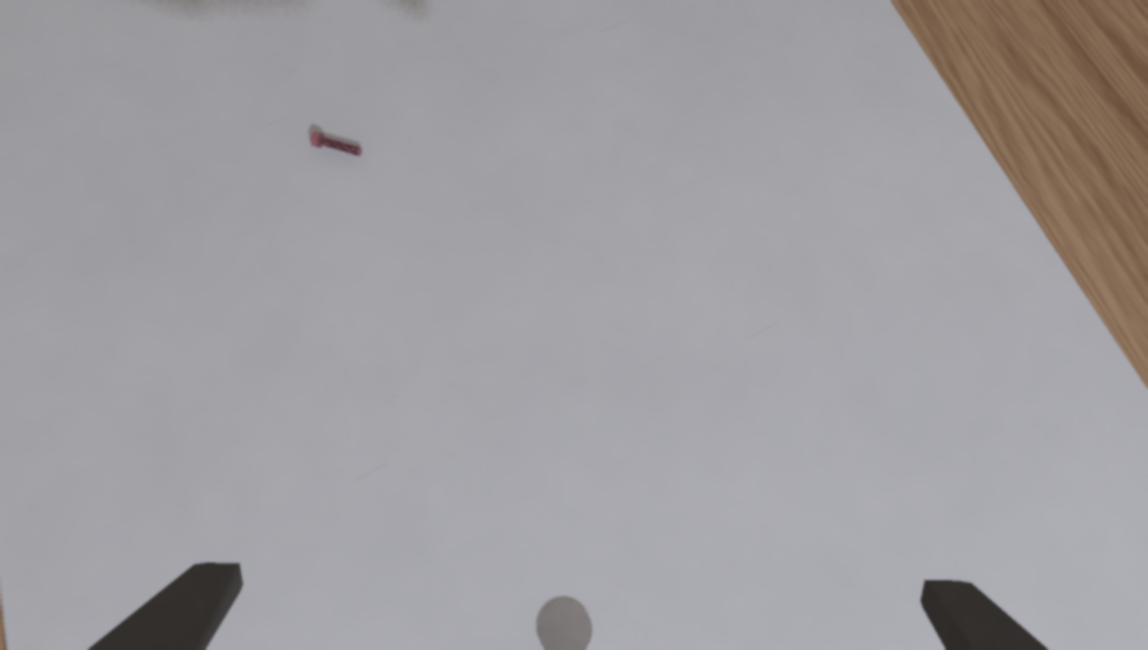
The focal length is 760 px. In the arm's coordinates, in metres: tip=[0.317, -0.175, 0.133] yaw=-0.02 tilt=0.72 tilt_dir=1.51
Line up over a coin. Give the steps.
Coin: at (565, 627)
Where the gripper would land, going straight down: (559, 602)
Error right in the image ≈ 0.002 m
Error up in the image ≈ -0.010 m
Image right, in the arm's axes = (cos(yaw), sin(yaw)) = (cos(-0.02), sin(-0.02)) = (1.000, -0.020)
Image up, in the arm's axes = (-sin(yaw), cos(yaw)) = (0.020, 1.000)
Move = error right × image right + error up × image up = 0.002 × (1.000, -0.020) + (-0.010) × (0.020, 1.000) = (0.002, -0.010) m
New position = tip + move = (0.317, -0.175) + (0.002, -0.010) = (0.319, -0.185) m
Distance to move = √(0.002² + (-0.010)²) = 0.010 m
Already lined up (within 0.02 m)? 0.010 < 0.02, so yes
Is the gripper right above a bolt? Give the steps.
Bolt: at (333, 144)
Where the gripper would land, going straight down: (559, 602)
Error right in the image ≈ -0.122 m
Error up in the image ≈ 0.219 m
Image right, in the arm's axes = (cos(yaw), sin(yaw)) = (cos(-0.02), sin(-0.02)) = (1.000, -0.020)
Image up, in the arm's axes = (-sin(yaw), cos(yaw)) = (0.020, 1.000)
Move = error right × image right + error up × image up = -0.122 × (1.000, -0.020) + 0.219 × (0.020, 1.000) = (-0.118, 0.221) m
New position = tip + move = (0.317, -0.175) + (-0.118, 0.221) = (0.199, 0.046) m
Distance to move = √((-0.118)² + 0.221²) = 0.251 m
Lined up (within 0.02 m)? 0.251 ≥ 0.02, so no
